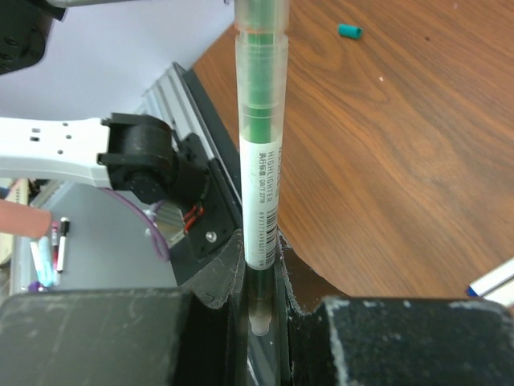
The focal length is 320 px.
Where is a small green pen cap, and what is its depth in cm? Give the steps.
Pixel: (348, 31)
Edge pixels: (338, 29), (361, 33)
Apparent size = √((361 - 338)² + (33 - 29)²) = 23 px
True size ≈ 3.1 cm
Depth = focal length × true size / apparent size = 320 × 3.1 / 23 = 43.1 cm
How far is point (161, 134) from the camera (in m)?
0.35
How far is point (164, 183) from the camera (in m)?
0.36
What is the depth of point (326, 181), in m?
0.36
